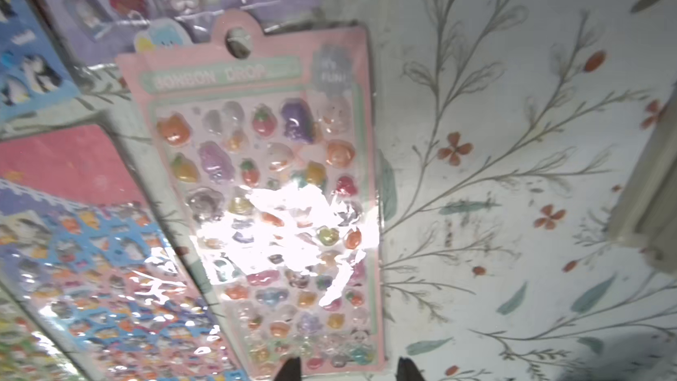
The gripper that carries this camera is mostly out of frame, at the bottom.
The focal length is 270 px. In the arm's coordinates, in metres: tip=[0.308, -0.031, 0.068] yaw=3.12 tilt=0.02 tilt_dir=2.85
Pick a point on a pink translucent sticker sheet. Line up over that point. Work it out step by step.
Pink translucent sticker sheet: at (260, 124)
Where the gripper would land: (352, 264)
Error right in the picture ≈ -0.040 m
Error up in the picture ≈ 0.069 m
Picture right, in the arm's axes = (cos(yaw), sin(yaw)) = (cos(3.12), sin(3.12)) = (-1.000, 0.022)
Picture up, in the arm's axes = (-sin(yaw), cos(yaw)) = (-0.022, -1.000)
Move = error right · picture right + error up · picture up = -0.040 · (-1.000, 0.022) + 0.069 · (-0.022, -1.000) = (0.038, -0.070) m
Goal = tip + move = (0.308, -0.031) + (0.038, -0.070) = (0.346, -0.101) m
Distance to move = √(0.038² + (-0.070)²) = 0.080 m
Already lined up (within 0.02 m)? 0.080 ≥ 0.02, so no
